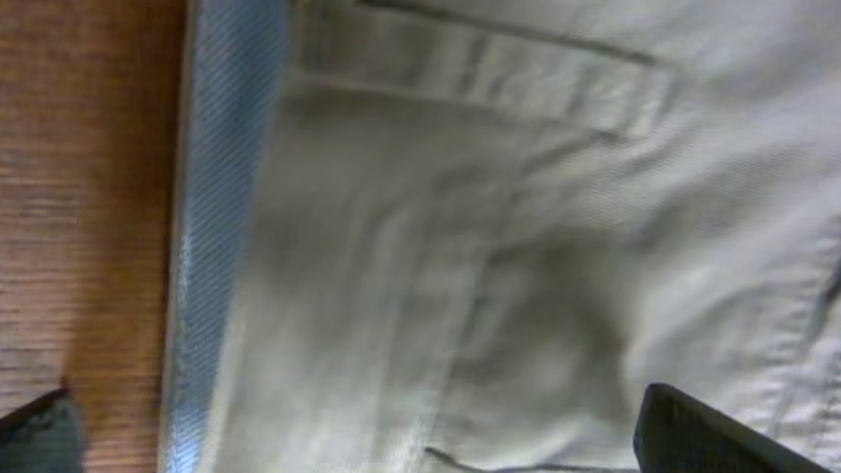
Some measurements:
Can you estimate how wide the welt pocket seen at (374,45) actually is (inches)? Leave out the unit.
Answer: 0.5
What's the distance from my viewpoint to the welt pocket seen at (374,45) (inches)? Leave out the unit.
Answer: 3.6
